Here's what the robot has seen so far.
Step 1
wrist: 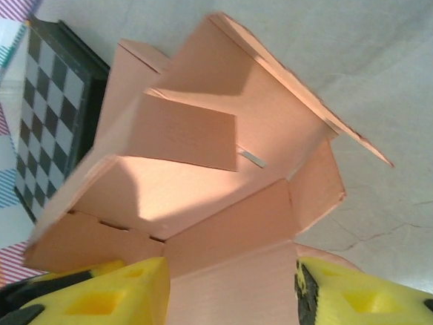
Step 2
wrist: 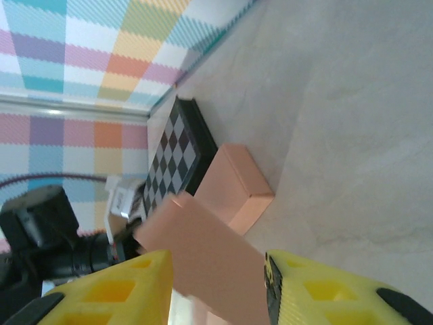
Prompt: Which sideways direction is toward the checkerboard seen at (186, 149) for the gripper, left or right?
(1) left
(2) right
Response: (1) left

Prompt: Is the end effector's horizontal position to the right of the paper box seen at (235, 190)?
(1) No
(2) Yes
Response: (1) No

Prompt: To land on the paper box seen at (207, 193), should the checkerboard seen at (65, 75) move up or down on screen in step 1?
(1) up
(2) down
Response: (2) down

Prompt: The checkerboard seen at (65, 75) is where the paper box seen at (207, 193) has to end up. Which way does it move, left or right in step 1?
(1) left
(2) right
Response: (1) left

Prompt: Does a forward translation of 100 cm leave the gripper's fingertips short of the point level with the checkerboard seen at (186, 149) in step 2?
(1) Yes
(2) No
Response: (2) No

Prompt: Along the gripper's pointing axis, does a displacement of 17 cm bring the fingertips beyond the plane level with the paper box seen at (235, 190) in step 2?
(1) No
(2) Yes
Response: (1) No

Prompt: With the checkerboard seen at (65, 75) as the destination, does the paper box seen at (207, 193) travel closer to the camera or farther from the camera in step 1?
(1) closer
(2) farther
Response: (2) farther

